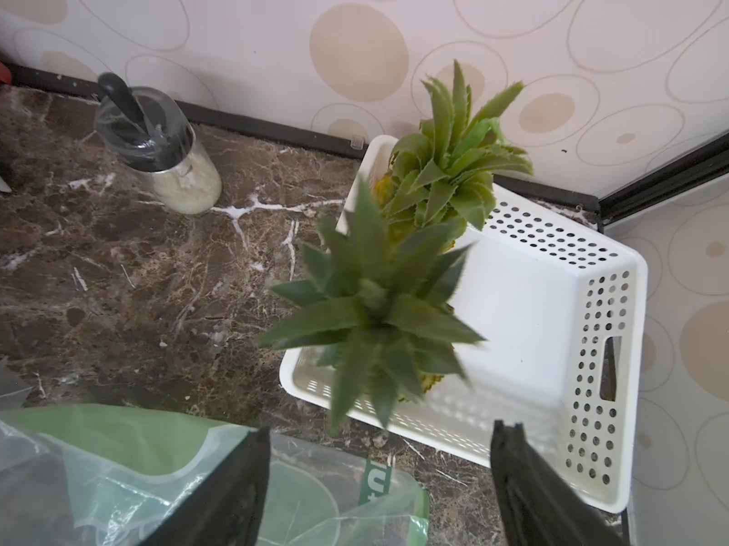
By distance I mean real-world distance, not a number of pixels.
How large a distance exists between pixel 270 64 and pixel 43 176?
26.7cm

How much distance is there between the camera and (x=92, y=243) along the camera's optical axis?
0.34 meters

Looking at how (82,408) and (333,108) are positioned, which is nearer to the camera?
(82,408)

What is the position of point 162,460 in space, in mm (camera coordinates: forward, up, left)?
(239, -131, 150)

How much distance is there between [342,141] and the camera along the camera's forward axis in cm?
43.0

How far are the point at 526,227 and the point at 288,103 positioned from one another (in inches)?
13.11

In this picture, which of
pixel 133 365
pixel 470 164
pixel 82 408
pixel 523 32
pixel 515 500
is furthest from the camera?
pixel 133 365

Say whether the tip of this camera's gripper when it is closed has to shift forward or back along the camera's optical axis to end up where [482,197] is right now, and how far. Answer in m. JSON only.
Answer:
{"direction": "forward", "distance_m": 0.114}

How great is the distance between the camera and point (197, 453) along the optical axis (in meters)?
0.25

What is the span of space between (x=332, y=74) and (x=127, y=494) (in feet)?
1.29

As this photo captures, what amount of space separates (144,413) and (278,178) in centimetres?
25.9

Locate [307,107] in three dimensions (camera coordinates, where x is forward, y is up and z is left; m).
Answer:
(0.397, 0.198, 0.072)

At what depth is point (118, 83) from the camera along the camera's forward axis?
0.23 metres

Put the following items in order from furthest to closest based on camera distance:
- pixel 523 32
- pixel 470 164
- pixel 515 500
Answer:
pixel 523 32
pixel 470 164
pixel 515 500

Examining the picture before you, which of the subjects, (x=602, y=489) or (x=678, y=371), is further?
(x=678, y=371)

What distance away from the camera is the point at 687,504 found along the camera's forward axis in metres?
0.35

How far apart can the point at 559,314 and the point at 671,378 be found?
0.531 ft

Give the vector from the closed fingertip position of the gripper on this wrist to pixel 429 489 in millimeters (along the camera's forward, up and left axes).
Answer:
(235, -169, -65)

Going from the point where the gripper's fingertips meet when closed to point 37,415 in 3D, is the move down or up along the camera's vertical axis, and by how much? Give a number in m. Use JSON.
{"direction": "down", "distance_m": 0.039}

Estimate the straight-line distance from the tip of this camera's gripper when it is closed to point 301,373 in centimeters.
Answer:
19.8

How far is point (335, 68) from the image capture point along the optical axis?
0.34 metres

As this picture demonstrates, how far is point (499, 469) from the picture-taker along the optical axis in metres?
0.09

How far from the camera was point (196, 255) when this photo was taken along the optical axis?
1.149 feet

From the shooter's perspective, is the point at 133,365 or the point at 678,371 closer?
the point at 133,365

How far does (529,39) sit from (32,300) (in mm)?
533

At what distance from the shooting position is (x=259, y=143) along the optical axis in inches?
15.37

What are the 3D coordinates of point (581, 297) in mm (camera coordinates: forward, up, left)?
(397, -30, -293)
